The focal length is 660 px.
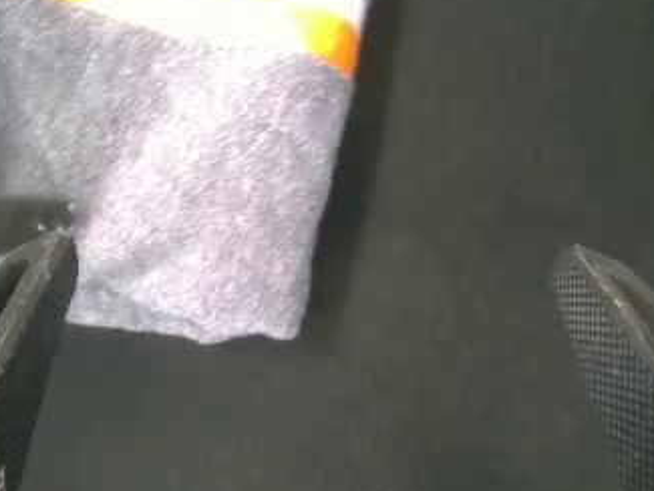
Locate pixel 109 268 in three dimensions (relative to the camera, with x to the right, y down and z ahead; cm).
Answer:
(-8.7, 0.9, 25.3)

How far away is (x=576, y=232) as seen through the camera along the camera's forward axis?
26.2 cm

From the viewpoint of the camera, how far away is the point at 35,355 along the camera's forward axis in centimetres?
10.0

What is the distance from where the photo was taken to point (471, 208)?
0.27 meters

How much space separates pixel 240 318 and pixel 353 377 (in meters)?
0.05

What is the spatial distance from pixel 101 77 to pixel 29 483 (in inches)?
7.18

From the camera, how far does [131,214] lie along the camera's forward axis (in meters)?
0.25

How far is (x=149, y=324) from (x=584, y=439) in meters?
0.18

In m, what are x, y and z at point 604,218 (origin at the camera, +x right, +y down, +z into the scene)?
(0.105, -0.010, 0.261)

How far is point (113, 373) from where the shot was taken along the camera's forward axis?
27.4 centimetres

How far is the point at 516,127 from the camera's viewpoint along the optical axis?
26.8 cm

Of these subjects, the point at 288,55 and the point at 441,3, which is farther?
the point at 441,3

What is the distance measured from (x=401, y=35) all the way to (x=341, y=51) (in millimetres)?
40

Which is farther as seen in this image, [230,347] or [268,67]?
[230,347]

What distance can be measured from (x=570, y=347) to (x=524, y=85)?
10.3 cm

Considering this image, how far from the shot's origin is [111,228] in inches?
9.84

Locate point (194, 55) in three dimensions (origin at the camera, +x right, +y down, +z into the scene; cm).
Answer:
(-5.1, -7.2, 25.1)

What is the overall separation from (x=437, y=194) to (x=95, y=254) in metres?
0.14

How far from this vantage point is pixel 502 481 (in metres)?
0.26

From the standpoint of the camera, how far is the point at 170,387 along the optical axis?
270mm

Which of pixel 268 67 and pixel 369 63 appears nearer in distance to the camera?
pixel 268 67
